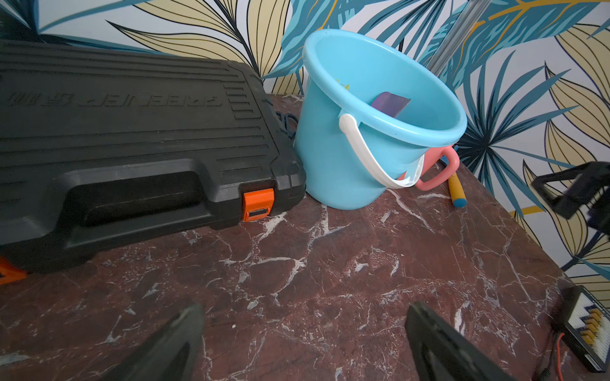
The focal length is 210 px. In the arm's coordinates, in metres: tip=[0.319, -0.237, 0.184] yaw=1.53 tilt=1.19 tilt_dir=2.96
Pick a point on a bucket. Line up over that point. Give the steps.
Bucket: pixel (359, 147)
Going straight down, the gripper lands at: (250, 351)
Error right in the picture: about 0.061 m
Error up in the picture: about 0.142 m
Picture right, in the arm's axes = (cos(yaw), sin(yaw)) = (cos(1.53), sin(1.53)) = (0.041, 0.999)
Picture up, in the arm's axes = (-sin(yaw), cos(yaw)) = (-0.999, 0.041)
Move = error right * picture right + error up * picture up = 0.061 * (0.041, 0.999) + 0.142 * (-0.999, 0.041) = (-0.139, 0.067) m
New position = tip + move = (0.319, -0.237) + (-0.139, 0.067) = (0.180, -0.170) m
Length of the move = sqrt((-0.139)^2 + 0.067^2) = 0.154 m
Lined up before moving (within 0.02 m)? 0.154 >= 0.02, so no
